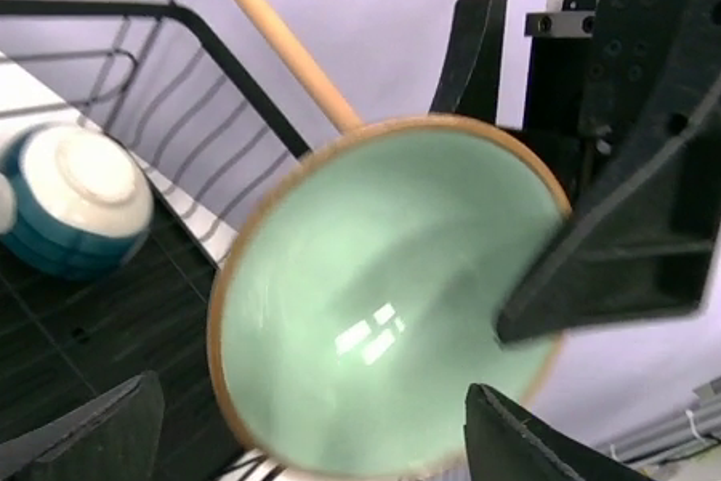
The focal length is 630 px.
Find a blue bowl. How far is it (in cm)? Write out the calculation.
Location: (68, 202)
Opposite edges: (10, 142), (127, 260)
Size in the image = sqrt((127 - 10)^2 + (260 - 142)^2) = 166 px
Real size: about 10.8 cm
Depth = focal length * real size / size in the image = 630 * 10.8 / 166 = 41.0 cm
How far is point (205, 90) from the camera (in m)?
0.556
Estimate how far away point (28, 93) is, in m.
0.574
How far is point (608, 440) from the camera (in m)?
0.839
